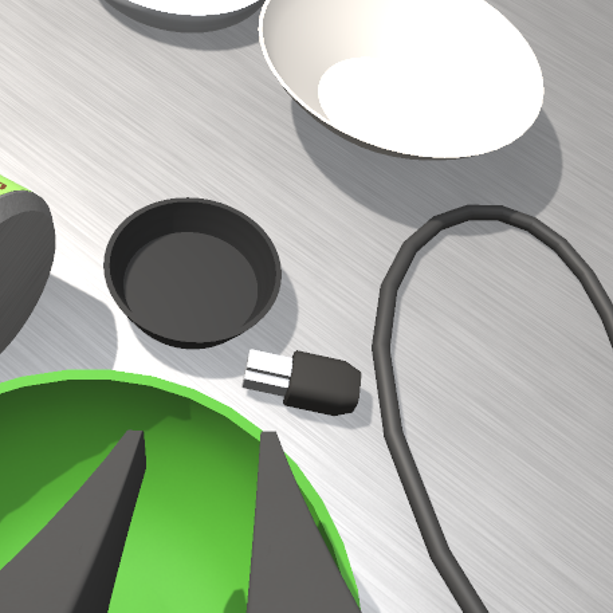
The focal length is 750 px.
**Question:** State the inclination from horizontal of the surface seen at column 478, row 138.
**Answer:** approximately 44 degrees

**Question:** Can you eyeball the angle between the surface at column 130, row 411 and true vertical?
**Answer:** approximately 21 degrees

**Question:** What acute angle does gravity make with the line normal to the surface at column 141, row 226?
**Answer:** approximately 69 degrees

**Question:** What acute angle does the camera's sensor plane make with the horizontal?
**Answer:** approximately 35 degrees

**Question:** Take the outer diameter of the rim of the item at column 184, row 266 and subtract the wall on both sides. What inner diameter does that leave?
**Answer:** approximately 2.3 inches

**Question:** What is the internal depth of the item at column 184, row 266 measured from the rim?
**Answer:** approximately 0.5 inches

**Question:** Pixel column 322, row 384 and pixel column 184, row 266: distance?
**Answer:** approximately 2.7 inches

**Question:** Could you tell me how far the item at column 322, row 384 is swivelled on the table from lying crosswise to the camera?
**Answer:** approximately 7 degrees

